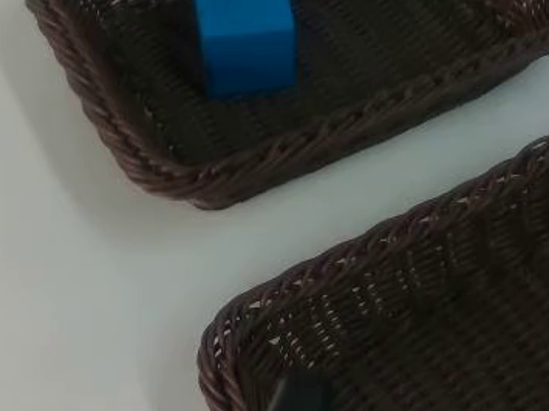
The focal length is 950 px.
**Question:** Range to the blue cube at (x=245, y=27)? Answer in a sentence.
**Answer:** The camera sees the blue cube at (x=245, y=27) at a depth of 49.4 centimeters.

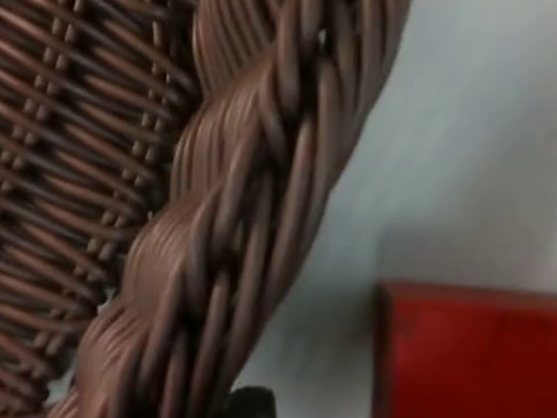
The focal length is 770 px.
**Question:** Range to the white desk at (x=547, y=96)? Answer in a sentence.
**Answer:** The camera sees the white desk at (x=547, y=96) at a depth of 16.8 centimeters.

